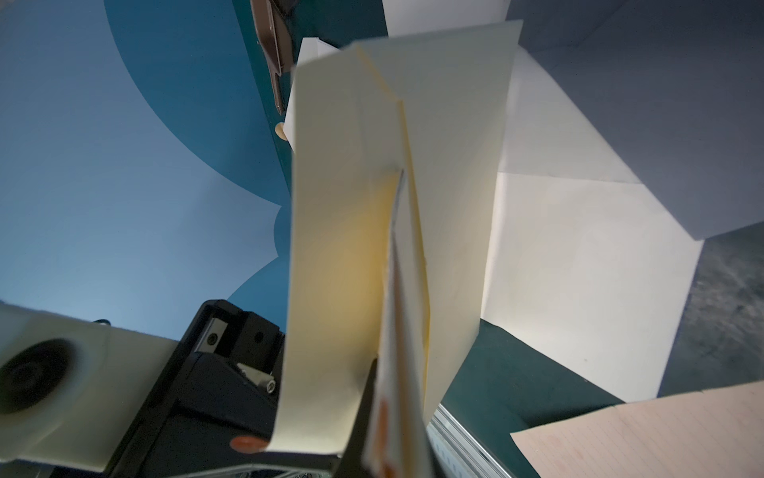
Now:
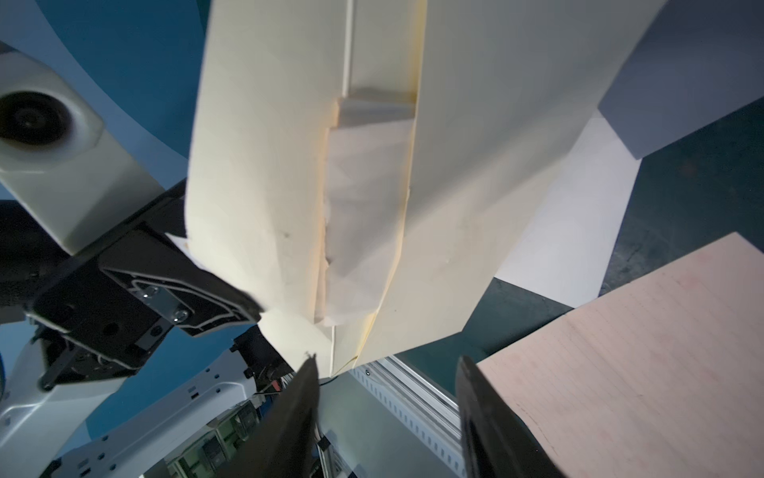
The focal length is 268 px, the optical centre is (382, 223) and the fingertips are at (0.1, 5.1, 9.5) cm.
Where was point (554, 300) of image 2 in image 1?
[598, 386]
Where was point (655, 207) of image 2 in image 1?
[735, 303]
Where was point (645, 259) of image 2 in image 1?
[721, 366]
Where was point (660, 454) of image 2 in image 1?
out of view
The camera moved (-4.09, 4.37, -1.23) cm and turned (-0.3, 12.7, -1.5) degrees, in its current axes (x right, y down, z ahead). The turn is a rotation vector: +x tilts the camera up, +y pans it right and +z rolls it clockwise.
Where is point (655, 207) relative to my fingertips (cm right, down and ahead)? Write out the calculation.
Match in image 1: (735, 303)
Lens distortion: small
Without the rotation = (735, 303) rotated by (0.3, -12.7, 1.5) degrees = (606, 292)
Parallax in y = 292 - 207 = 85 px
Pixels from centre = 292 - 223 = 69 px
Depth = (focal length × move down - pixels from centre × move ahead) / parallax = (268 × 4.37 - 69 × (-1.23)) / 85 = (1171.16 - (-84.87)) / 85 = 1256.03 / 85 = 14.8 cm
Right of the camera = (x - centre x) × depth / focal length = (655 - 382) × 14.8 / 268 = 15.1 cm
Down from the camera = (y - centre y) × depth / focal length = (207 - 223) × 14.8 / 268 = -0.9 cm
From the fingertips = (right, down, depth) - fingertips = (15.1, -0.9, 14.8) - (0.1, 5.1, 9.5) = (15.0, -6.0, 5.3) cm
If I closed now, would that point be between the fingertips? no
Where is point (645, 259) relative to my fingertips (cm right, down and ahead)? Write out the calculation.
Match in image 1: (721, 366)
Lens distortion: small
Without the rotation = (721, 366) rotated by (0.3, -12.7, 1.5) degrees = (595, 342)
Parallax in y = 342 - 259 = 83 px
Pixels from centre = 342 - 223 = 119 px
Depth = (focal length × move down - pixels from centre × move ahead) / parallax = (268 × 4.37 - 119 × (-1.23)) / 83 = (1171.16 - (-146.37)) / 83 = 1317.53 / 83 = 15.9 cm
Right of the camera = (x - centre x) × depth / focal length = (645 - 382) × 15.9 / 268 = 15.6 cm
Down from the camera = (y - centre y) × depth / focal length = (259 - 223) × 15.9 / 268 = 2.1 cm
From the fingertips = (right, down, depth) - fingertips = (15.6, 2.1, 15.9) - (0.1, 5.1, 9.5) = (15.5, -3.0, 6.4) cm
If I closed now, would that point be between the fingertips? no
